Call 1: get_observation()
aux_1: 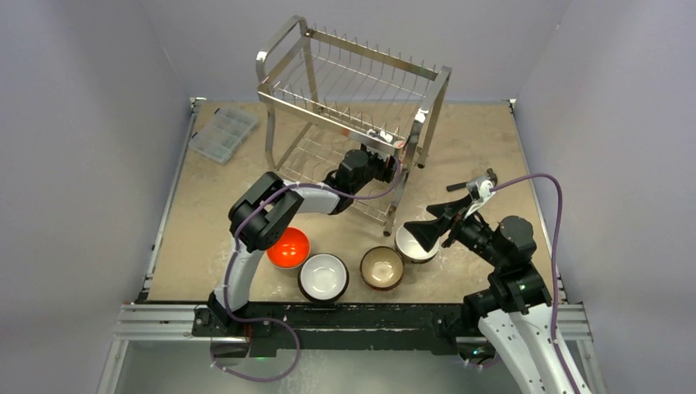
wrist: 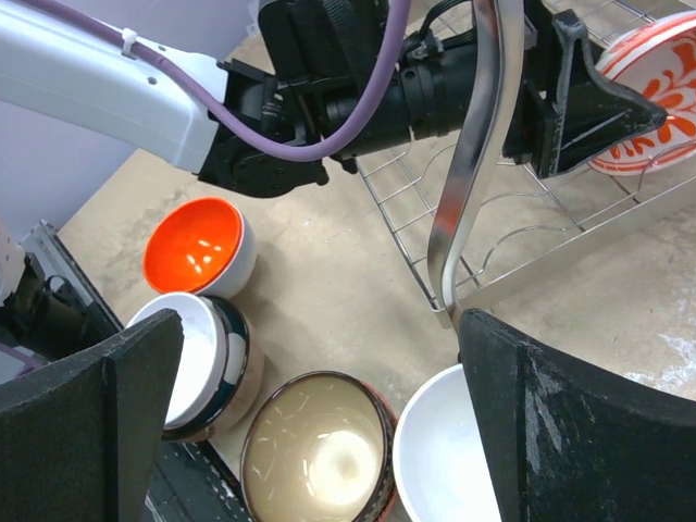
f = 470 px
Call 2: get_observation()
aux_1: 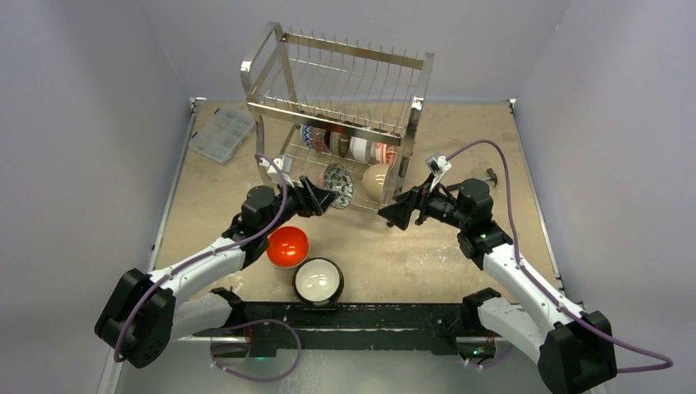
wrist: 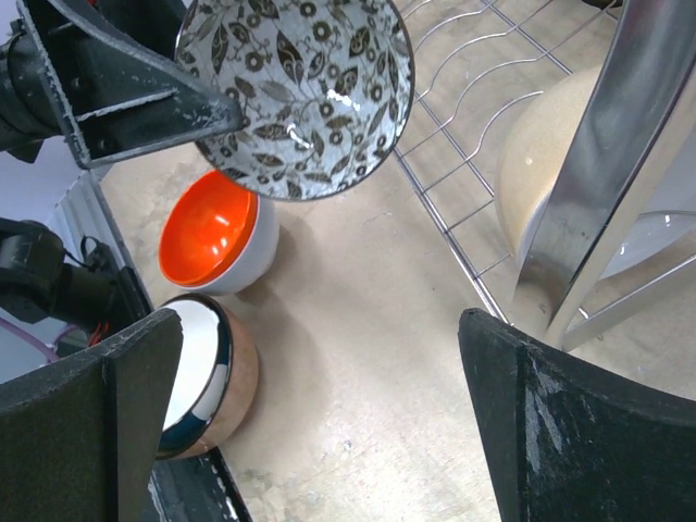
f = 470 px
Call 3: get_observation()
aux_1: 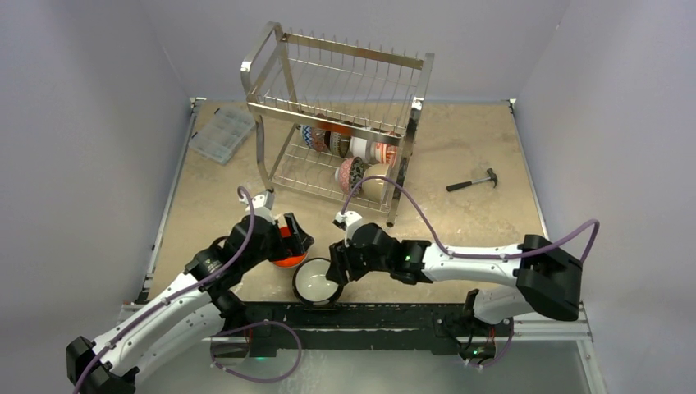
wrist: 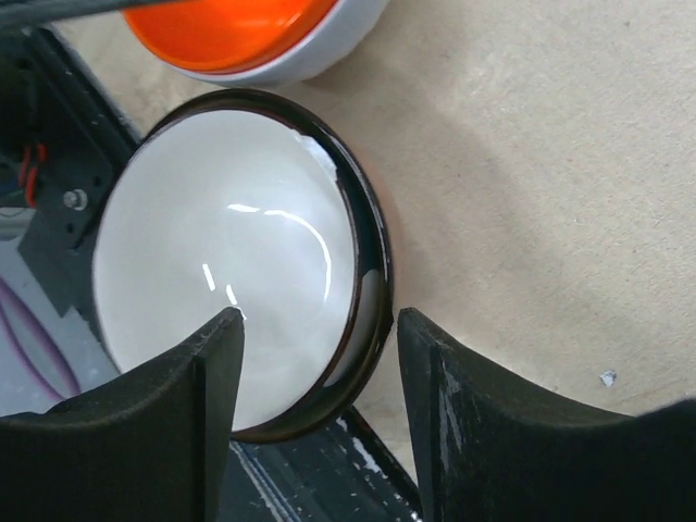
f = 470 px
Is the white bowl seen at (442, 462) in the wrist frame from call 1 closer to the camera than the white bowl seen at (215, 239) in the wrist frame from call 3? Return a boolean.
false
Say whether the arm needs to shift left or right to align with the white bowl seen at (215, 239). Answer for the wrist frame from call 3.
left
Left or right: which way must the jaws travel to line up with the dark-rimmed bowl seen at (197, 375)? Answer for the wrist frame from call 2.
left
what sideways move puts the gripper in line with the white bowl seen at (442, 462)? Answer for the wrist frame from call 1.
right 7.4 cm
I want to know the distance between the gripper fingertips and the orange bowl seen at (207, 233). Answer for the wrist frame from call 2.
31.1 cm
